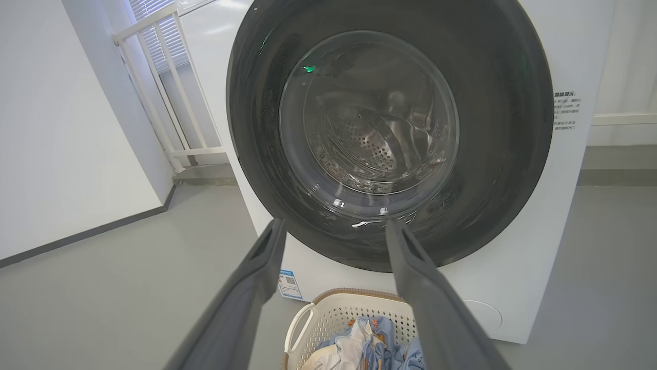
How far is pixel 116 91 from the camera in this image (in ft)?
4.188

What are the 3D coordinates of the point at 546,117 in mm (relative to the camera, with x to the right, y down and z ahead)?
(224, -68, 247)

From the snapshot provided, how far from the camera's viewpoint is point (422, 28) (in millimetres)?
278

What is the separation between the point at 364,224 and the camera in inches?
17.24

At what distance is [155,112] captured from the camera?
1.623 metres

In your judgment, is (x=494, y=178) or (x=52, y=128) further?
(x=52, y=128)

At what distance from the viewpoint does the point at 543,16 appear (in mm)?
248

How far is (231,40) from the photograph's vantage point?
0.389 metres

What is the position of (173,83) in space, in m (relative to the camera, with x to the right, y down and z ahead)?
(-0.938, -0.620, 1.515)

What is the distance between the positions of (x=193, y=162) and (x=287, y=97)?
175.9 centimetres

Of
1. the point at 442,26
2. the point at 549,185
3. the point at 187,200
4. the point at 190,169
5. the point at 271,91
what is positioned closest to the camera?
the point at 442,26

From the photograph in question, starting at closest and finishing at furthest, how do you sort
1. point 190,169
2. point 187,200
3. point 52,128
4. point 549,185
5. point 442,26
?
point 442,26 < point 549,185 < point 52,128 < point 187,200 < point 190,169

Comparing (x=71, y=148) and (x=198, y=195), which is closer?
(x=71, y=148)

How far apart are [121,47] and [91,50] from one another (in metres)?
0.344

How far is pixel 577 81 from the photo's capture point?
26.0 cm

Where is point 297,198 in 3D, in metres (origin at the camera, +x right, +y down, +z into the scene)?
(-0.055, 0.025, 0.472)

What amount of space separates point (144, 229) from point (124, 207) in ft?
0.725

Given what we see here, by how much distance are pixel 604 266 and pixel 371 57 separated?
0.770 meters

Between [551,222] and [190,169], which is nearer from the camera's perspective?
[551,222]

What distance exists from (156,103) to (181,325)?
150.0 centimetres

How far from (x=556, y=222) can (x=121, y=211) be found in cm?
176.4

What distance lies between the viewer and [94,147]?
47.43 inches

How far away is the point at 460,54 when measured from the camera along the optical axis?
269mm
